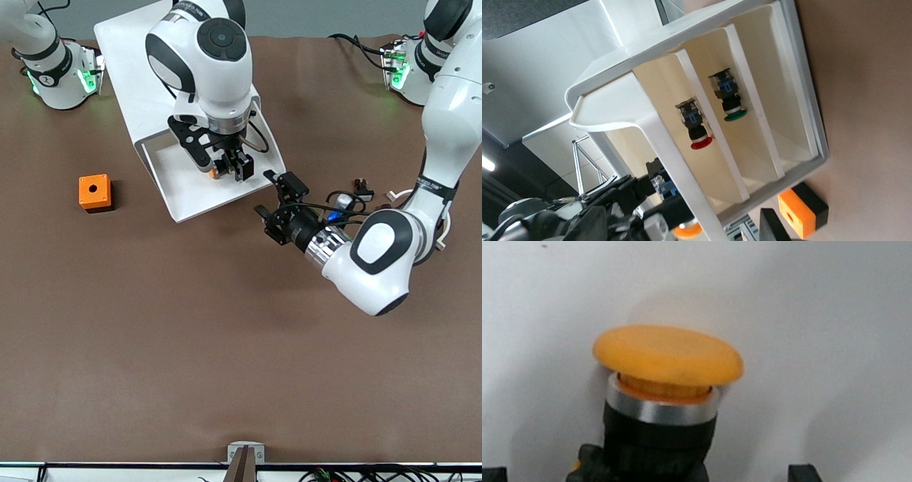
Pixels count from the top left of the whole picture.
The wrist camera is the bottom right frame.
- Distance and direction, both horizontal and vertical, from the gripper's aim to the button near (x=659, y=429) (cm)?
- It needs 0.4 cm right and 1.8 cm up.
